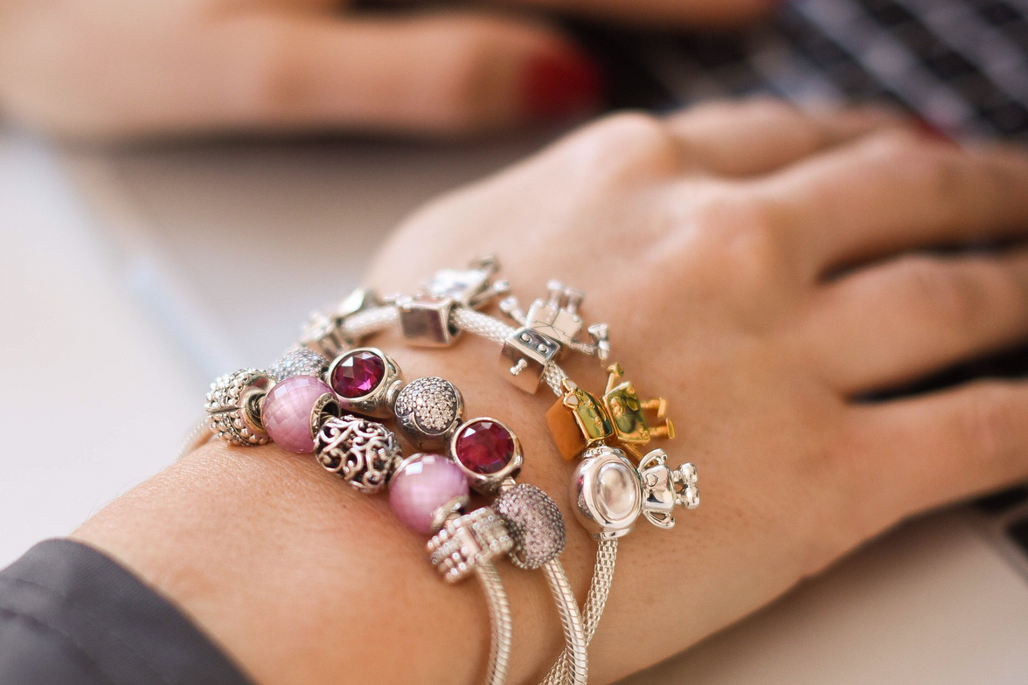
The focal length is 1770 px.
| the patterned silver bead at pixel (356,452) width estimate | 1 centimeter |
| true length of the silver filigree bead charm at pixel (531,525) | 1 centimeter |
